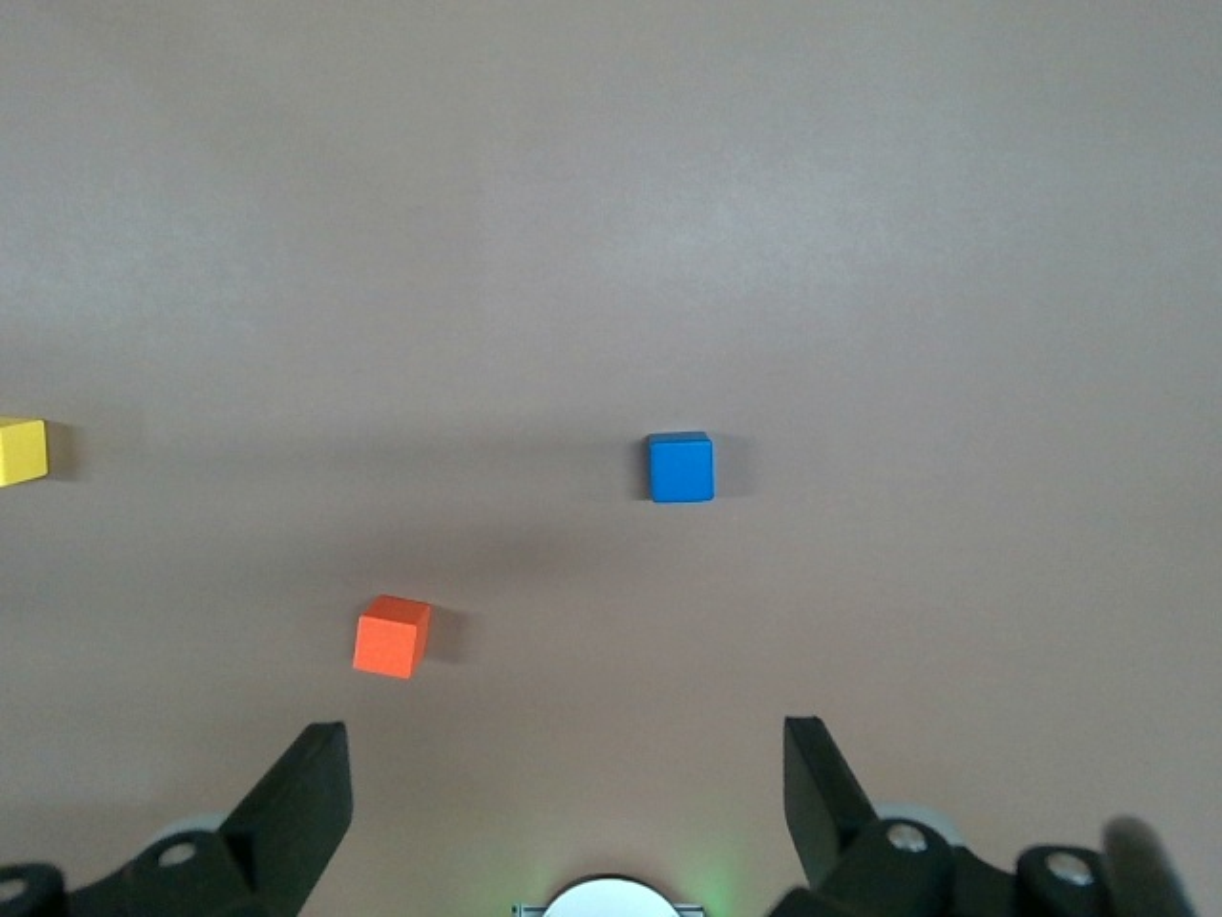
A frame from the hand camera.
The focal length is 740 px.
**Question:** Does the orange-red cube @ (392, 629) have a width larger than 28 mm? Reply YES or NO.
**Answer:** YES

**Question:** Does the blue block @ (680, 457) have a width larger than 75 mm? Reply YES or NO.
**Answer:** NO

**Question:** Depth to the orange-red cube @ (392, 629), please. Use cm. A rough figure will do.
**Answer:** 62 cm

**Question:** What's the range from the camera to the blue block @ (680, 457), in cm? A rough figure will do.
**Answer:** 58 cm

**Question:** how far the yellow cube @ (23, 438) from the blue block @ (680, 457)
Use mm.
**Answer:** 550 mm

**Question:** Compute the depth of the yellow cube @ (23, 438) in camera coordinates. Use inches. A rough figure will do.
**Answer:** 24 in

